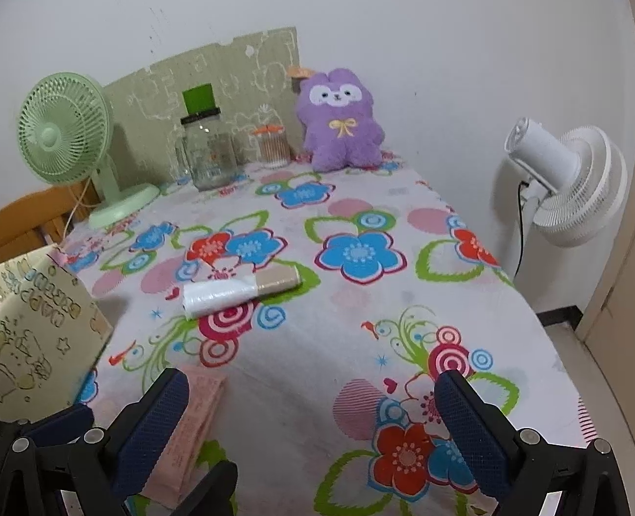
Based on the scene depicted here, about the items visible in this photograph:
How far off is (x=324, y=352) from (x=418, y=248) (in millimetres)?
140

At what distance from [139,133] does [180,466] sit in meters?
0.675

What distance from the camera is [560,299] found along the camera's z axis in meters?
0.883

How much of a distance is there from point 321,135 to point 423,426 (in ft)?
1.452

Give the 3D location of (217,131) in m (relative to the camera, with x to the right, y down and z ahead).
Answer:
(-0.166, -0.216, 0.456)

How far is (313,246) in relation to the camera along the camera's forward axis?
0.954ft

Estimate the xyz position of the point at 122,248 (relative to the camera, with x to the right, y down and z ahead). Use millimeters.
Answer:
(-278, -19, 366)

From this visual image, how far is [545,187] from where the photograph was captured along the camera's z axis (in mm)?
475

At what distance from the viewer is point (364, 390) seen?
0.156 metres

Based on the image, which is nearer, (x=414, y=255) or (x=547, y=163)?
(x=414, y=255)

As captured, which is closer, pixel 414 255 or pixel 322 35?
pixel 414 255

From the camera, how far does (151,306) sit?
244 millimetres

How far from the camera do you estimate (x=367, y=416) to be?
143 millimetres

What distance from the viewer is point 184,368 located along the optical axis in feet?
0.597

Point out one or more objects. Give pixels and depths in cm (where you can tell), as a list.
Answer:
- yellow cartoon gift bag [20,332]
- white fan [566,181]
- glass jar [208,152]
- purple plush toy [340,120]: 45.6 cm
- cotton-swab tub [272,146]: 52.2 cm
- green desk fan [64,131]

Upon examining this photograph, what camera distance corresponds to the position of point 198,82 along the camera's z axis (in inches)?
20.17

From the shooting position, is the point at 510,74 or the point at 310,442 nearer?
the point at 310,442

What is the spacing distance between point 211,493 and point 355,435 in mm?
81
